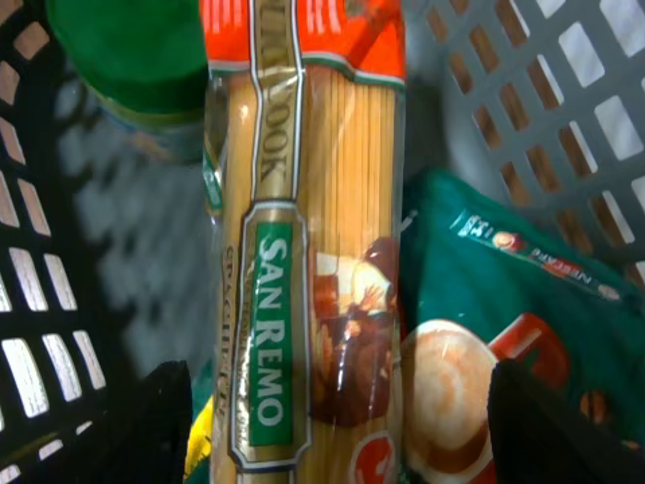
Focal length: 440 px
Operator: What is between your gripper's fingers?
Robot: A packet of San Remo spaghetti
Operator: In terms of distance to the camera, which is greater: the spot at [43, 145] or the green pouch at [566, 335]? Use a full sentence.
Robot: Between the green pouch at [566, 335] and the spot at [43, 145], the one that lies farther from the camera is the spot at [43, 145].
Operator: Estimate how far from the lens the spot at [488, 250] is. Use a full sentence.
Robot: The distance from the camera to the spot at [488, 250] is 7.0in.
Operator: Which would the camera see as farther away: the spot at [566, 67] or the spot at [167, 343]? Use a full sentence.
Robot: As for the spot at [566, 67] and the spot at [167, 343], the farther away is the spot at [167, 343].
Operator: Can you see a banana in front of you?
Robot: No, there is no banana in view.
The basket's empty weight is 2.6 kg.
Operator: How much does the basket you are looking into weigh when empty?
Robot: 2.6 kg
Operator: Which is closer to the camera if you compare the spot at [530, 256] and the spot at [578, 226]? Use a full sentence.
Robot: The nearer to the camera, of the spot at [530, 256] and the spot at [578, 226], is the spot at [530, 256].
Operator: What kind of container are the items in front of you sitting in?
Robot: A grey plastic basket
